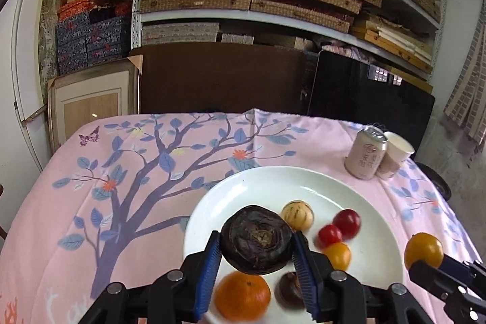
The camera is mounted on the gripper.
Q1. narrower than 5.8 cm, the dark purple fruit located at (256, 244)?
A1. Yes.

Q2. what's the real distance the dark purple fruit located at (256, 244) to the orange fruit located at (339, 253)
Use cm. Roughly is fine.
A2. 13

Q3. How far away does the orange fruit located at (339, 253) sit from the point where this was shot (cm)? Roughly is fine.
A3. 19

